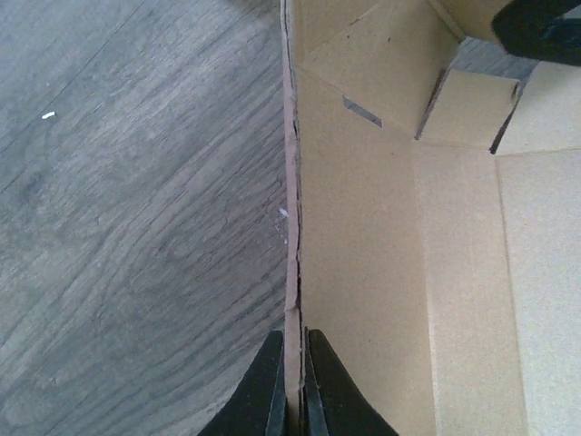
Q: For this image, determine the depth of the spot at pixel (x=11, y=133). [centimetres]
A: 31.4 centimetres
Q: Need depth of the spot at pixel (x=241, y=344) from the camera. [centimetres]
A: 22.9 centimetres
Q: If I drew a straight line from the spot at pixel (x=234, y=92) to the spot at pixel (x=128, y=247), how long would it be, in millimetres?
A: 138 millimetres
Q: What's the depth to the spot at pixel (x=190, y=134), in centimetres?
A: 26.0 centimetres
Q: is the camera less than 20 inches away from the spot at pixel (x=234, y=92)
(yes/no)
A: yes
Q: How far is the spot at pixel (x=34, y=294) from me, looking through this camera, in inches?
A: 11.2 inches
